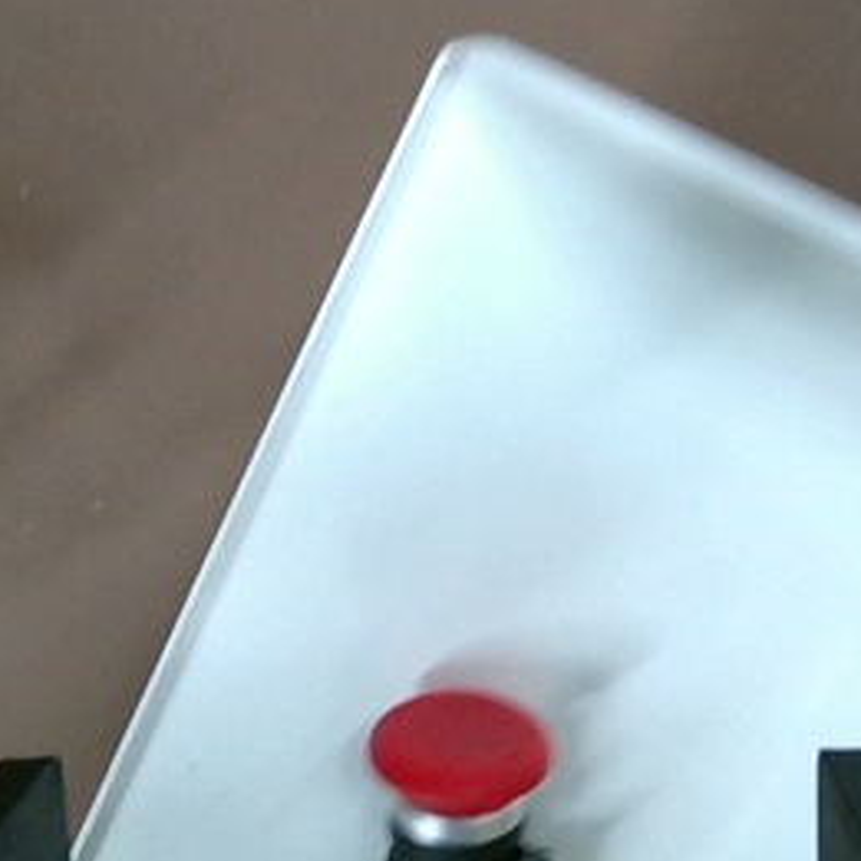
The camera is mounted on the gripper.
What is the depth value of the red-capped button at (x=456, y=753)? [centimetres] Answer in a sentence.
Along the camera's viewing axis, the red-capped button at (x=456, y=753) is 26.7 cm out.
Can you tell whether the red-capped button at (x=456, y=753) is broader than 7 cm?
no
